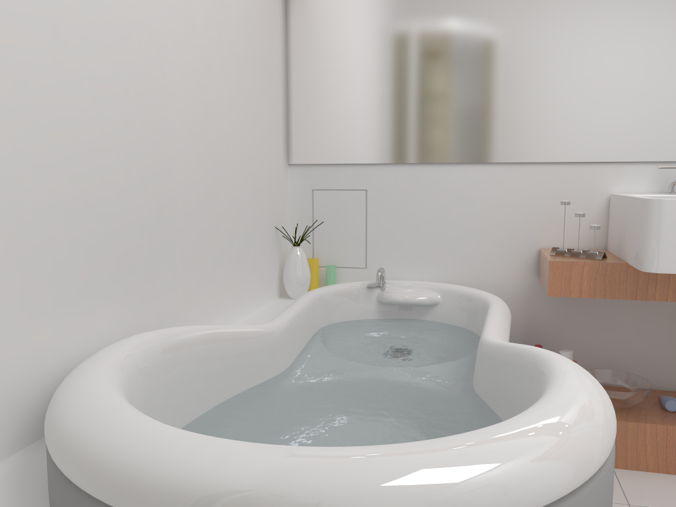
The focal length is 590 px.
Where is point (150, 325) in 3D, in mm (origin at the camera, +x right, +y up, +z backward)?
(-477, -183, -1492)

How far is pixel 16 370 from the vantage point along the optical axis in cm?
106

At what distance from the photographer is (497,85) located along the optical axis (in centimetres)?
226

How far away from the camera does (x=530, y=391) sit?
3.81ft

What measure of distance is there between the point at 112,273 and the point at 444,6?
1.66 m

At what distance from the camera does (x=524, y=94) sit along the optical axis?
224 centimetres

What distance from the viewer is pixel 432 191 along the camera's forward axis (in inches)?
93.6

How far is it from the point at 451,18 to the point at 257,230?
1.11 meters

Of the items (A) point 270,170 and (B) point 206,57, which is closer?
(B) point 206,57

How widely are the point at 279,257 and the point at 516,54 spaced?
1222 millimetres

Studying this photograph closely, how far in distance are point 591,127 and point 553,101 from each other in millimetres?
171

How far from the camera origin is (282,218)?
8.06 feet

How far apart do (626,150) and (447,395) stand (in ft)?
4.23

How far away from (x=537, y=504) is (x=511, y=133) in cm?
179

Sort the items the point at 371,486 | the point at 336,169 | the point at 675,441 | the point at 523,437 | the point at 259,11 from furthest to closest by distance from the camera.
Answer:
the point at 336,169, the point at 259,11, the point at 675,441, the point at 523,437, the point at 371,486

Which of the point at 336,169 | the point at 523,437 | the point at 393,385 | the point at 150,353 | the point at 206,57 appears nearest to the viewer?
the point at 523,437

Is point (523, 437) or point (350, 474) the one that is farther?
point (523, 437)

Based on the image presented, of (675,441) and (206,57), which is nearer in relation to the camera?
(206,57)

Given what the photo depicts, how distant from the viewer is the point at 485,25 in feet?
7.36

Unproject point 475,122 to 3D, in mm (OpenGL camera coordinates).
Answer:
(540, 514, -2296)

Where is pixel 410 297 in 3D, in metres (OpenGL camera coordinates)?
(0.28, -0.17, -2.25)

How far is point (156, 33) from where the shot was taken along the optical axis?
4.85ft

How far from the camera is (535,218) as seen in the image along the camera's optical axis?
7.54 ft
